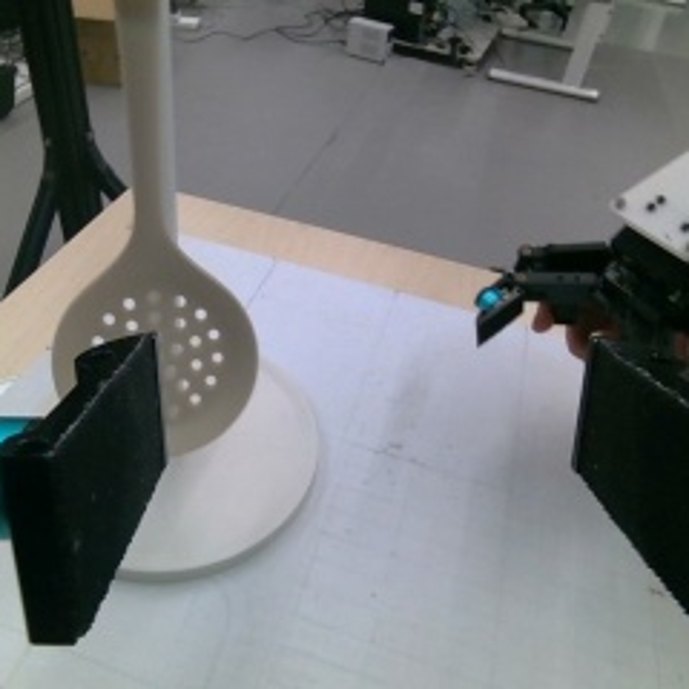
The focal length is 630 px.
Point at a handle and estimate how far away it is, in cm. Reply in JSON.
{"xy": [133, 30], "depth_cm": 25.2}
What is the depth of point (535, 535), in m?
0.426
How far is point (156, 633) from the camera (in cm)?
35.5
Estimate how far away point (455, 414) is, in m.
0.499
